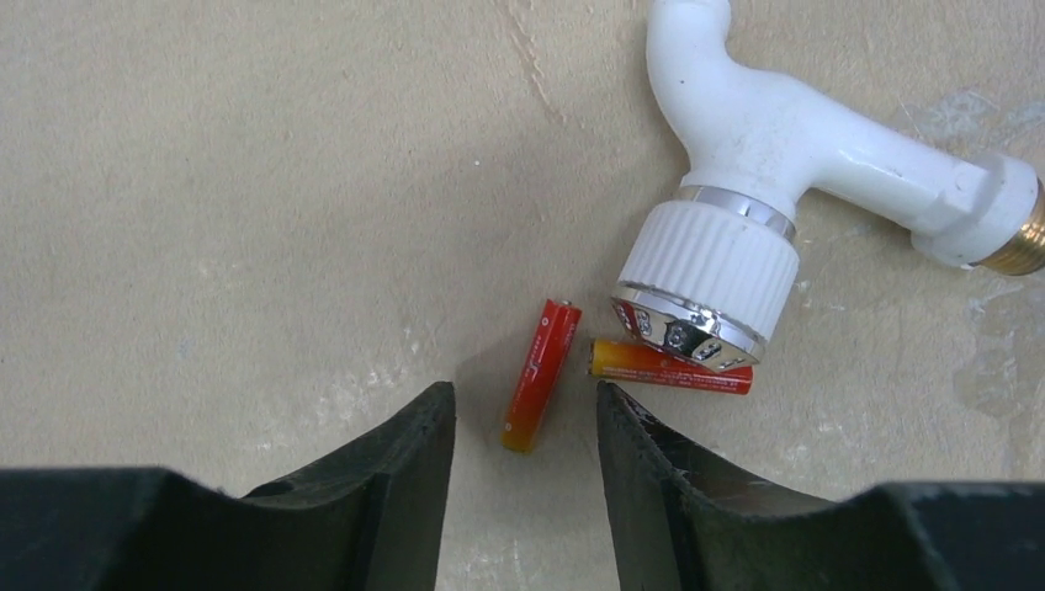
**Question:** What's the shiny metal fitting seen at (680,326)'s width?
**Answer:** around 13 mm

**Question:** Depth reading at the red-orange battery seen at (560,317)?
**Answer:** around 147 mm

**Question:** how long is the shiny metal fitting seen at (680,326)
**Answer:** around 35 mm

